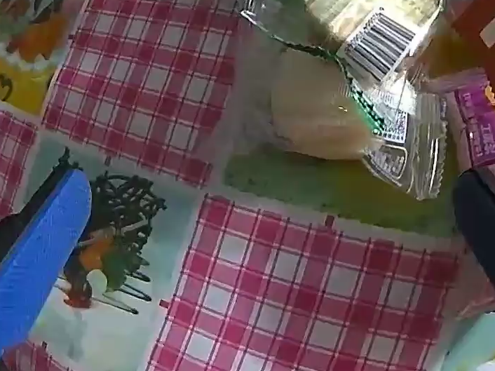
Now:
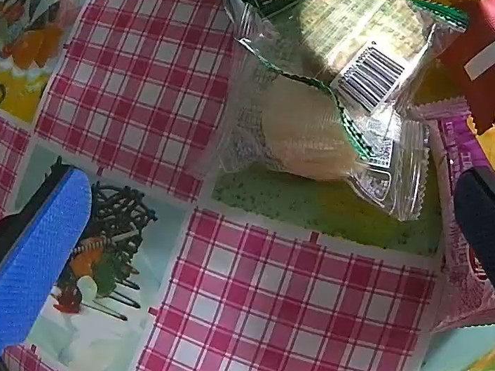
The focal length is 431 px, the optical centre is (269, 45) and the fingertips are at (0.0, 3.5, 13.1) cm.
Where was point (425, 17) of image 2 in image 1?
out of view
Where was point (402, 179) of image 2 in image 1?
[419, 156]
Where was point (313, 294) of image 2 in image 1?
[330, 281]
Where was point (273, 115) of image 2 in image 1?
[282, 92]
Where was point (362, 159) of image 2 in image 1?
[375, 134]
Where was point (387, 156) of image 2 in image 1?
[401, 130]
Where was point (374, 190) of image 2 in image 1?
[390, 167]
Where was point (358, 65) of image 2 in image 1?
[366, 32]
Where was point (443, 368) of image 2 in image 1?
[469, 357]
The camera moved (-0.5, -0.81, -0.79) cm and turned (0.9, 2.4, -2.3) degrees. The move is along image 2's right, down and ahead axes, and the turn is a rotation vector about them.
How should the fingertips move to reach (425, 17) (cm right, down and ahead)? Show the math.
In image 1: out of view, so can't triangulate
Depth ≈ 17.0 cm
Right of the camera ≈ 6.4 cm
Down from the camera ≈ -1.2 cm
From the fingertips = (right, down, depth) − fingertips = (6.4, -1.2, 17.0) − (0.0, 3.5, 13.1) = (6.4, -4.7, 3.9) cm
Between the fingers? no
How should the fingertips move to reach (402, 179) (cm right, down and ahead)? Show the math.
In image 1: (419, 156)
Lens distortion: too large to triangulate
Depth ≈ 16.5 cm
Right of the camera ≈ 5.5 cm
Down from the camera ≈ 5.5 cm
From the fingertips = (right, down, depth) − fingertips = (5.5, 5.5, 16.5) − (0.0, 3.5, 13.1) = (5.5, 2.0, 3.4) cm
Between the fingers? no
